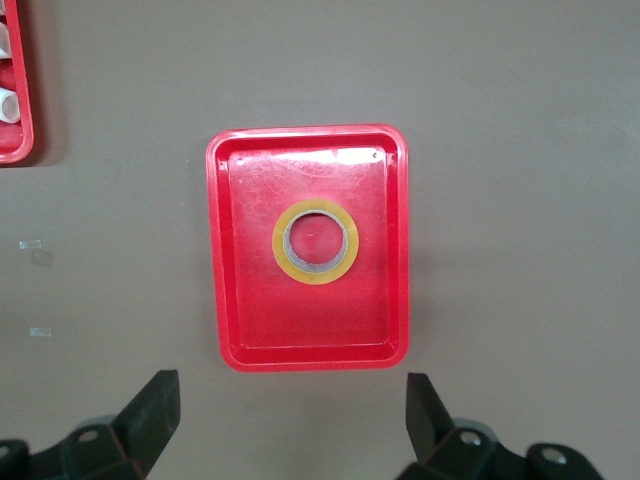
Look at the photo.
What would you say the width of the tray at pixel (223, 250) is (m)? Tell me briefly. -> 0.266m
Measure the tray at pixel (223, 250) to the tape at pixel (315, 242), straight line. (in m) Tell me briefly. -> Estimated: 0.127m.
